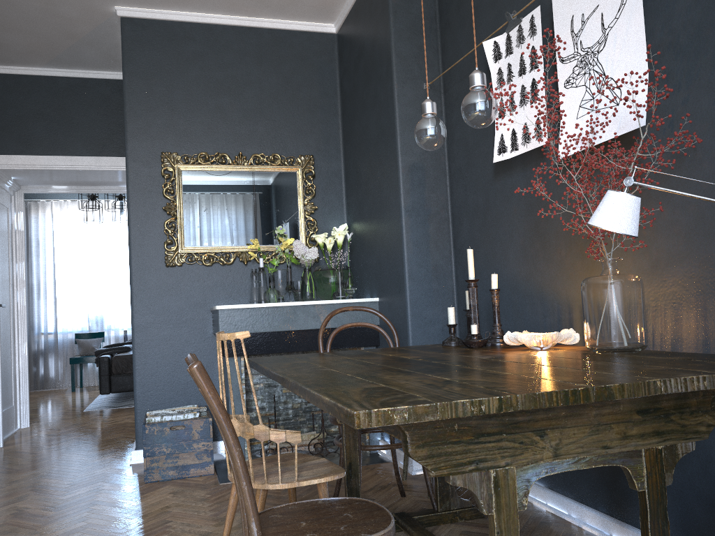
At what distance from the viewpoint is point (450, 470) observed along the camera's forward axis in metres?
1.28

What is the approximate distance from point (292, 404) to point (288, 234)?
1.18m

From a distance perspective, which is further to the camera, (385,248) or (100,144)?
(100,144)

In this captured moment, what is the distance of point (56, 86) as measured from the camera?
5.06 m

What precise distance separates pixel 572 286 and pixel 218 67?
2.99 m

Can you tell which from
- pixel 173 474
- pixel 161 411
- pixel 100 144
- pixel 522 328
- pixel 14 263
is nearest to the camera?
pixel 522 328

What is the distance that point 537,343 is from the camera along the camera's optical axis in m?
2.06

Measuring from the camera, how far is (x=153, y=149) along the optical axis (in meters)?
4.15

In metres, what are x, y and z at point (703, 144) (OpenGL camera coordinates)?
(1.04, 0.40, -1.85)

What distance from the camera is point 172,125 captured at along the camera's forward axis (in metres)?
4.19

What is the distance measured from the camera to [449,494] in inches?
101

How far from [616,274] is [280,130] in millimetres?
3059

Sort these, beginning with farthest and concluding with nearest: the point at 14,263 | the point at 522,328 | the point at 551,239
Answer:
the point at 14,263 > the point at 522,328 > the point at 551,239

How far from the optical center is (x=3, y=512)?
10.0ft

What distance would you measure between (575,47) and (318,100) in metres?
2.52

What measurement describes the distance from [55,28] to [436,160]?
2.92 m

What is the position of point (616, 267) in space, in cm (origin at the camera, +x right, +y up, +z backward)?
(79, 3, -190)

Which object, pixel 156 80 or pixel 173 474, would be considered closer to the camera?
pixel 173 474

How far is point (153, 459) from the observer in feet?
11.4

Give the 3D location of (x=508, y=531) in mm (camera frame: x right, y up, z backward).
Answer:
(320, -538, -1312)

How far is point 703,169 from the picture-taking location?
186 cm

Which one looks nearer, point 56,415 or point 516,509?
point 516,509

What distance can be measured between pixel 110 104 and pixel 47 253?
15.9 ft
